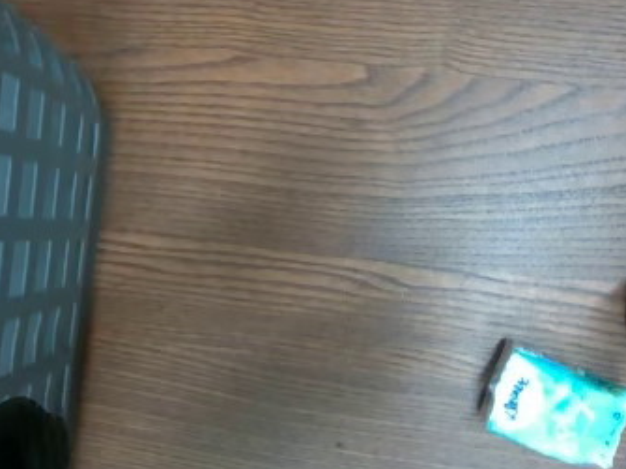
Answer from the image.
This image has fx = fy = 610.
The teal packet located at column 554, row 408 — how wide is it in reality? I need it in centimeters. Looks like 5.0 cm.
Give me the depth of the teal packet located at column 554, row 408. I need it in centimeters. Approximately 34.3 cm.
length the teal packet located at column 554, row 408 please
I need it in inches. Estimated 3.0 in.
